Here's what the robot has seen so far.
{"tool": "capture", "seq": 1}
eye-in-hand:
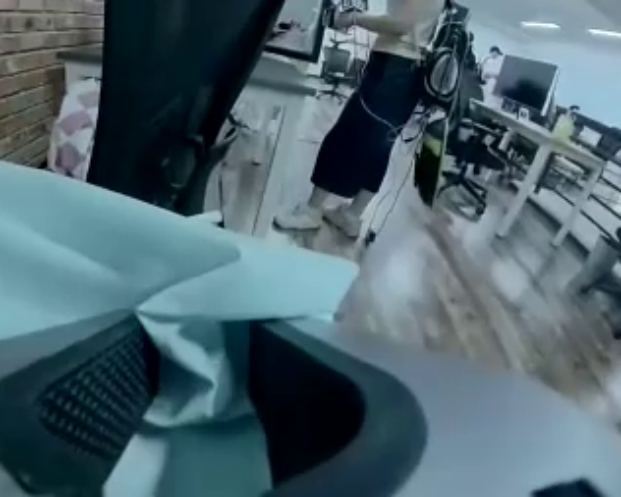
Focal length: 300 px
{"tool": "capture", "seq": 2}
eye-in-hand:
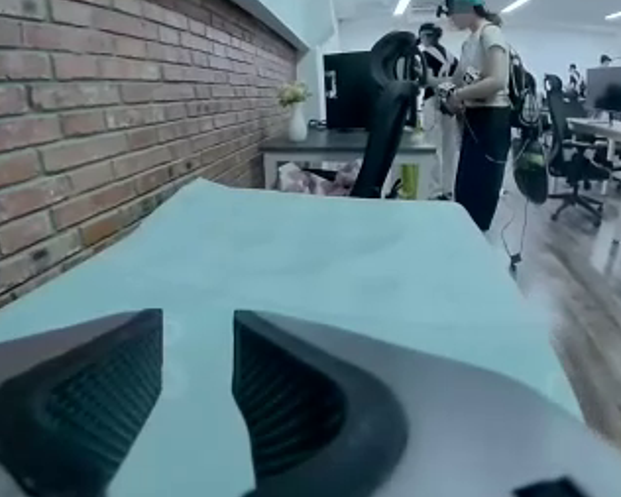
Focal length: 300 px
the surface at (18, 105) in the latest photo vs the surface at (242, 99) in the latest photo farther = the surface at (242, 99) in the latest photo
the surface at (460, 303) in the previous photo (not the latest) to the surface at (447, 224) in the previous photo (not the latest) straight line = 0.76 m
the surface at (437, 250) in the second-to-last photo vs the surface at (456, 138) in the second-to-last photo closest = the surface at (437, 250) in the second-to-last photo
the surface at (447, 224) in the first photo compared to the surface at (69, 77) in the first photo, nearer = the surface at (69, 77) in the first photo
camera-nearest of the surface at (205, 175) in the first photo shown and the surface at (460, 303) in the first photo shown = the surface at (205, 175) in the first photo shown
